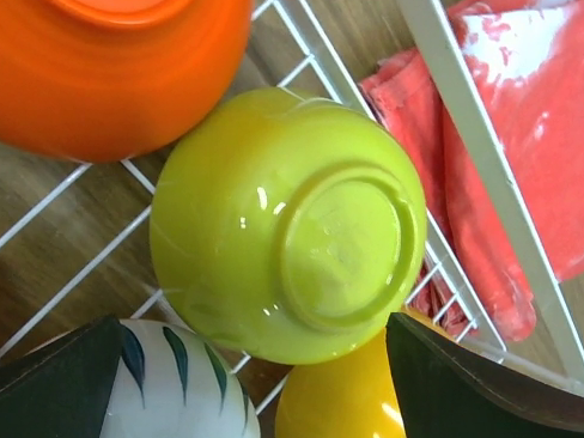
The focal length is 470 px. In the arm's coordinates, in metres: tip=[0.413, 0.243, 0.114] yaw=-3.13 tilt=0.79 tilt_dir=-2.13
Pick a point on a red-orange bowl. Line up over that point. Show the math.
Red-orange bowl: at (87, 67)
Where the gripper would land: (237, 315)
Error right in the picture ≈ -0.042 m
Error up in the picture ≈ 0.074 m
Picture right, in the arm's axes = (cos(yaw), sin(yaw)) = (cos(-3.13), sin(-3.13)) = (-1.000, -0.012)
Picture up, in the arm's axes = (-sin(yaw), cos(yaw)) = (0.012, -1.000)
Move = error right × picture right + error up × picture up = -0.042 × (-1.000, -0.012) + 0.074 × (0.012, -1.000) = (0.043, -0.073) m
New position = tip + move = (0.413, 0.243) + (0.043, -0.073) = (0.456, 0.170) m
Length of the move = √(0.043² + (-0.073)²) = 0.085 m
Lined up to begin with (within 0.02 m)? 0.085 ≥ 0.02, so no
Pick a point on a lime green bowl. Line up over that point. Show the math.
Lime green bowl: at (289, 217)
Where the gripper would land: (237, 315)
Error right in the picture ≈ 0.012 m
Error up in the picture ≈ 0.034 m
Picture right, in the arm's axes = (cos(yaw), sin(yaw)) = (cos(-3.13), sin(-3.13)) = (-1.000, -0.012)
Picture up, in the arm's axes = (-sin(yaw), cos(yaw)) = (0.012, -1.000)
Move = error right × picture right + error up × picture up = 0.012 × (-1.000, -0.012) + 0.034 × (0.012, -1.000) = (-0.012, -0.034) m
New position = tip + move = (0.413, 0.243) + (-0.012, -0.034) = (0.401, 0.209) m
Length of the move = √((-0.012)² + (-0.034)²) = 0.036 m
Lined up to begin with (within 0.02 m)? 0.036 ≥ 0.02, so no
